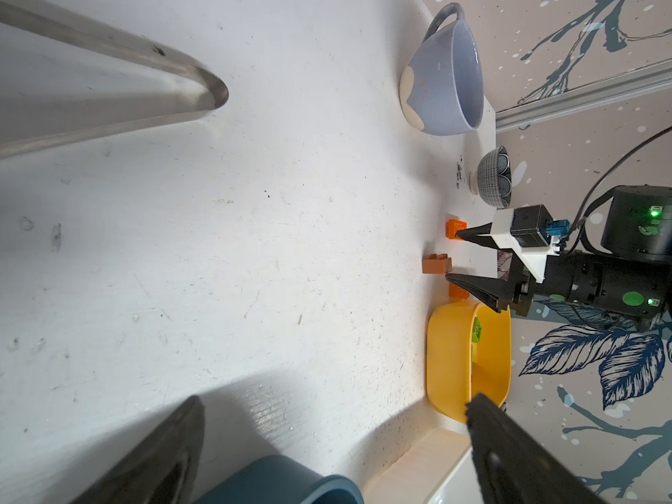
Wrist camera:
Between the surface at column 397, row 82 and the surface at column 269, row 51, what's the distance?
20.4 cm.

If you stretched a string from the surface at column 40, row 368 straight to the surface at column 154, row 126, how long would it be?
12.1 cm.

What's the distance from my viewpoint to the surface at column 40, row 368?
12.6 cm.

